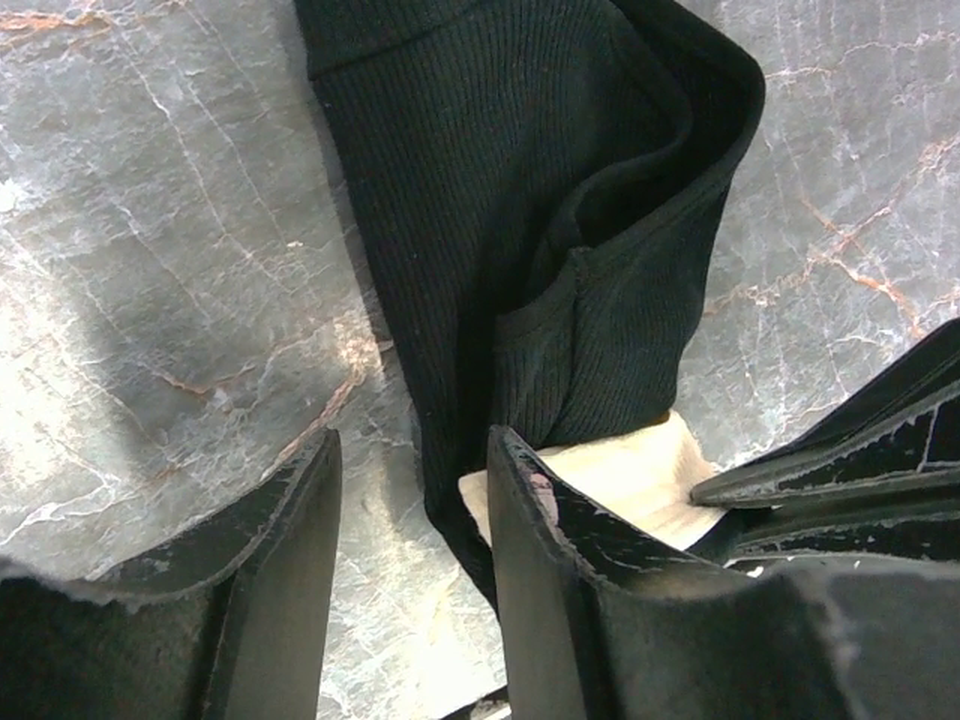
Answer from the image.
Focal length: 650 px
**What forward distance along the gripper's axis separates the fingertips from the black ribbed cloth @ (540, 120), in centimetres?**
7 cm

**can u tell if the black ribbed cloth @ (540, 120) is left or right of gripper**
right

